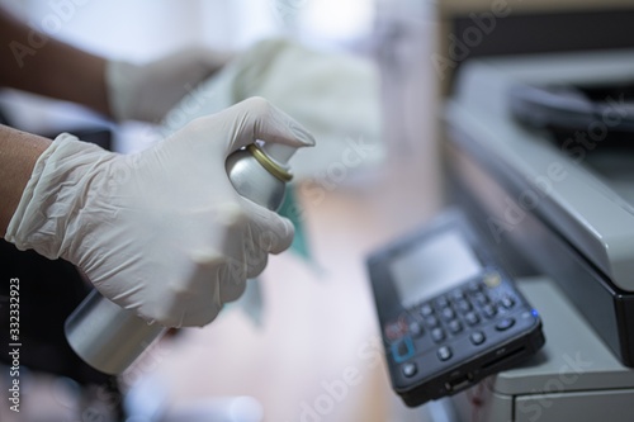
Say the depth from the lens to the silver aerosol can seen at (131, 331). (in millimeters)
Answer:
approx. 577 millimeters
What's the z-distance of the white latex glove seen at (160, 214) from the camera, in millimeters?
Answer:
approx. 547 millimeters
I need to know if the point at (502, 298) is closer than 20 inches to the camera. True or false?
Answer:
false
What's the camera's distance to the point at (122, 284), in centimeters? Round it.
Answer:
approx. 55 centimeters
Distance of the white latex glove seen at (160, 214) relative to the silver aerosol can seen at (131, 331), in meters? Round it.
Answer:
approx. 0.08 meters
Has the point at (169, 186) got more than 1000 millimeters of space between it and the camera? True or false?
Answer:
false
